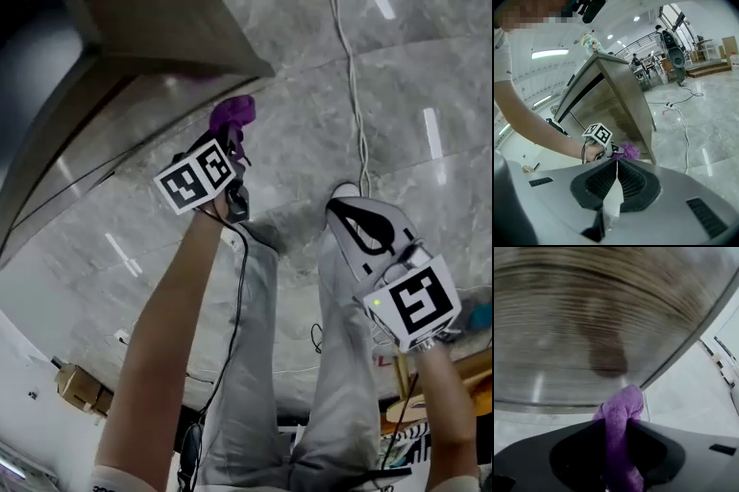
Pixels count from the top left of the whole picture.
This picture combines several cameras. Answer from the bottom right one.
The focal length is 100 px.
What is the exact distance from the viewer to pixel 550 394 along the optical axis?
163 mm

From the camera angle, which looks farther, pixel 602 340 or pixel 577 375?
pixel 577 375

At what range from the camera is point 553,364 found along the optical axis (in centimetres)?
10.7

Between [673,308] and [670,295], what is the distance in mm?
13

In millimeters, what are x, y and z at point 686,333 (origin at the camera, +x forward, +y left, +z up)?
(105, -88, 46)

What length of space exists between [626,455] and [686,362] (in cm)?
138.1

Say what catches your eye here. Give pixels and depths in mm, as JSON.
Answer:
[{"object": "blurred door", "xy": [585, 317], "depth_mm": 74}, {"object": "cloth", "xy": [623, 420], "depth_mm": 88}]

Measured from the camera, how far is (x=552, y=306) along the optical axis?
2.35 inches

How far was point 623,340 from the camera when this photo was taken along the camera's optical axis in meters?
0.10

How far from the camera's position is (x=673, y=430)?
2.41 inches

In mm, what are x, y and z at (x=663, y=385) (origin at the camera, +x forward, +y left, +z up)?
(702, -353, -116)

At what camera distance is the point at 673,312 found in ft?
0.27

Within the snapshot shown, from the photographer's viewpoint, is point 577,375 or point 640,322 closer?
point 640,322

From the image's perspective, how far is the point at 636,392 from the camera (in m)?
0.11

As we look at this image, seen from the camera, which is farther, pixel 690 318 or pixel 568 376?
pixel 568 376

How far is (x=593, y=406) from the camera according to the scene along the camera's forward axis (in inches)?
9.76

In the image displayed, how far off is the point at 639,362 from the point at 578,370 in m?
0.09

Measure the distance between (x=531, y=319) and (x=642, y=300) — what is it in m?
0.09
